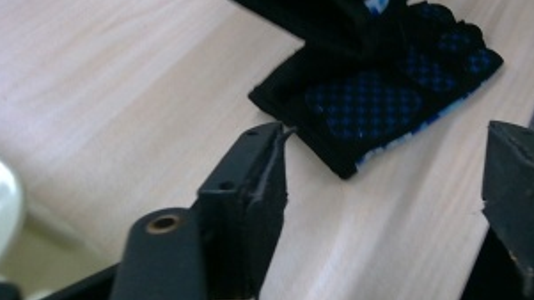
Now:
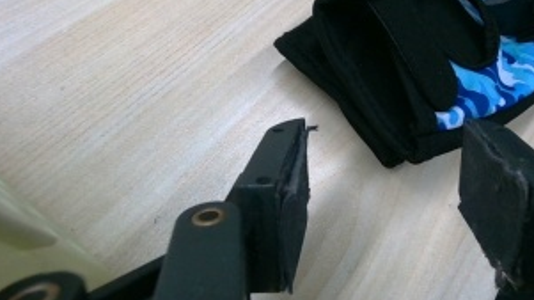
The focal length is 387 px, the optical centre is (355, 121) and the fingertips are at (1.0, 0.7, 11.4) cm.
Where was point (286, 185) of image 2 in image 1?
[250, 191]
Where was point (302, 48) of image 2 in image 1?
[268, 98]
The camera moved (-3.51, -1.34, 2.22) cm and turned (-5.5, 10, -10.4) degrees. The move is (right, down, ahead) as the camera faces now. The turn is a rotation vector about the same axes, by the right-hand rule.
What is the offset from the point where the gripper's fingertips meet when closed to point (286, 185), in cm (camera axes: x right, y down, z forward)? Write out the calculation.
Same point in image 1: (250, 191)
Lens distortion: small
With the camera's turn undone = (250, 191) rotated by (5.5, -10, 10.4) degrees = (167, 129)
Shift in x = 167 − 286 = -119 px
Pixels from centre = 167 − 355 = -188 px
Depth = (focal length × move right − pixels from centre × move ahead) / shift = (387 × (-3.51) − (-188) × 2.22) / (-119) = (-1358.37 − (-417.36)) / (-119) = -941.01 / (-119) = 7.9 cm
Right of the camera = (x − centre x) × depth / focal length = (286 − 355) × 7.9 / 387 = -1.4 cm
Down from the camera = (y − centre y) × depth / focal length = (185 − 121) × 7.9 / 387 = 1.3 cm
From the fingertips = (right, down, depth) − fingertips = (-1.4, 1.3, 7.9) − (1.0, 0.7, 11.4) = (-2.4, 0.6, -3.5) cm
Is that point where the fingertips would close? maybe
